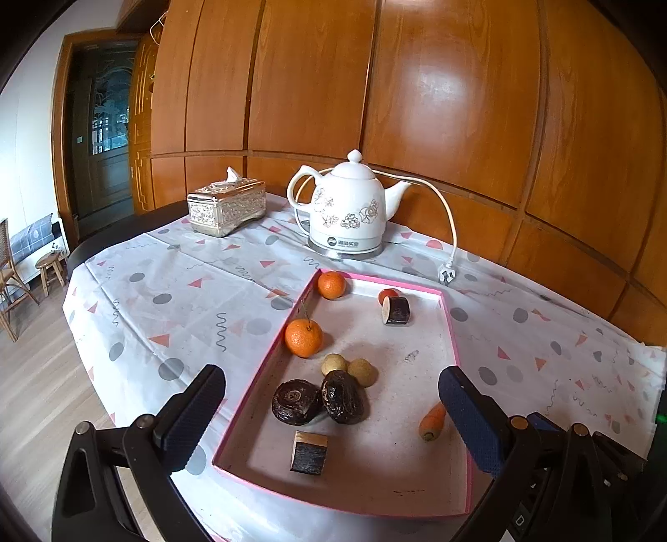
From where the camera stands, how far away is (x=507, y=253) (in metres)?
0.47

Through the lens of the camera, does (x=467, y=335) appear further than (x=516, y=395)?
Yes

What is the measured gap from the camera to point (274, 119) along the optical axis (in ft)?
1.91

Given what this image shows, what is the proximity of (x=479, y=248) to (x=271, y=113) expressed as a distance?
645 mm

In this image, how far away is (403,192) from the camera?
0.44 metres

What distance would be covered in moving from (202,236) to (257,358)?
0.38 meters

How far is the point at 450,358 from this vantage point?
0.26 meters

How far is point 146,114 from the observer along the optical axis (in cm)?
132.1

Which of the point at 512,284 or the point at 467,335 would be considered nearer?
the point at 467,335

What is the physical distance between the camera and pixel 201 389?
0.08m

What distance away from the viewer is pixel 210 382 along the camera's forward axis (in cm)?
9.2

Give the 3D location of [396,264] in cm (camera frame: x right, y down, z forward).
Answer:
(12.0, -4.9, 46.0)

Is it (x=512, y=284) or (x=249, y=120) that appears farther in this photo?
(x=249, y=120)

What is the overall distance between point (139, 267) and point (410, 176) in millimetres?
590

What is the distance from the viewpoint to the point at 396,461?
17.2cm

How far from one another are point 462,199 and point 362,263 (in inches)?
10.76

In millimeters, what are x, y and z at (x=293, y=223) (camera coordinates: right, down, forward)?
(-88, -158, 588)

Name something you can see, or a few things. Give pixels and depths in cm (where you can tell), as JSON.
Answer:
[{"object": "white cloth", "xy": [167, 299], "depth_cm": 32.0}, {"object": "tray", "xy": [452, 334]}, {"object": "silver tissue box", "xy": [227, 206], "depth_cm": 49.6}, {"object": "white kettle", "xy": [348, 208], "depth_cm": 42.0}, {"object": "small red fruit", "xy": [387, 293], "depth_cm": 34.0}]
